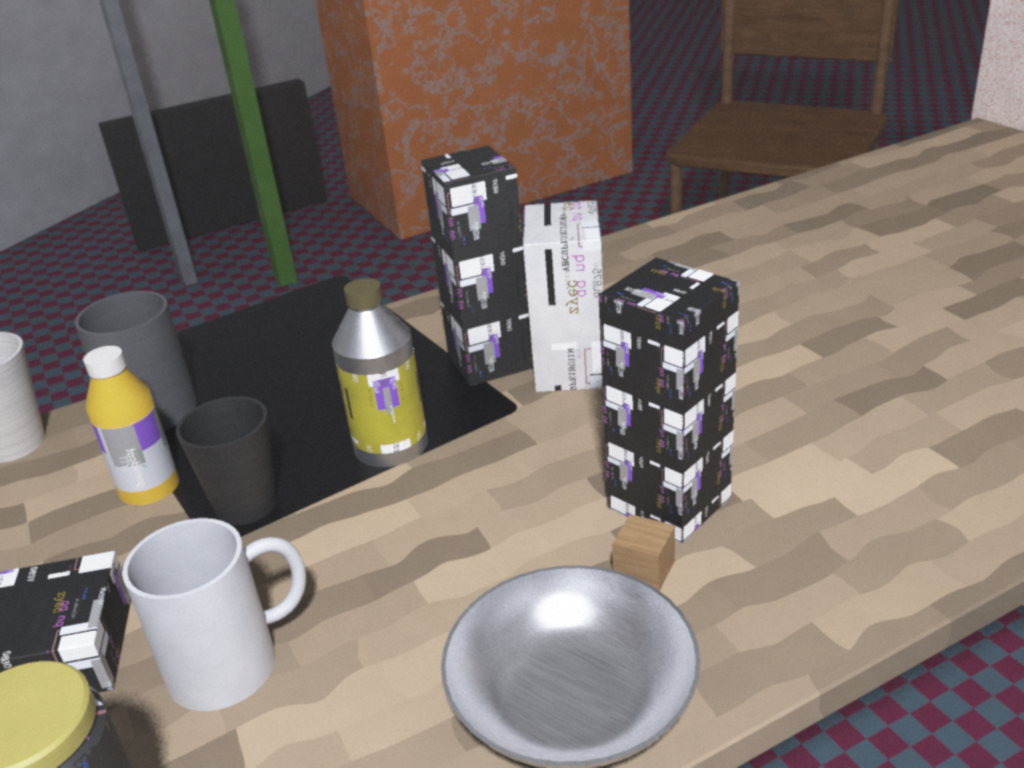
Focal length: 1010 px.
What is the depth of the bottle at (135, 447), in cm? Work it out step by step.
True span ≈ 14.3 cm
Endpoints: (99, 348), (155, 501)
Apparent span = sqrt((155 - 99)^2 + (501 - 348)^2) = 163 px
Distance from the camera = focal length * true span / apparent span = 1010 * 14.3 / 163 = 88.6 cm
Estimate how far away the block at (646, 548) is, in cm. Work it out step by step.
True span ≈ 4.8 cm
Endpoints: (617, 535), (674, 561)
Apparent span = sqrt((674 - 617)^2 + (561 - 535)^2) = 63 px
Distance from the camera = focal length * true span / apparent span = 1010 * 4.8 / 63 = 77.0 cm
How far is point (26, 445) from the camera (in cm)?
95.6
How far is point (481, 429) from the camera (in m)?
0.933
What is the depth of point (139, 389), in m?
0.843
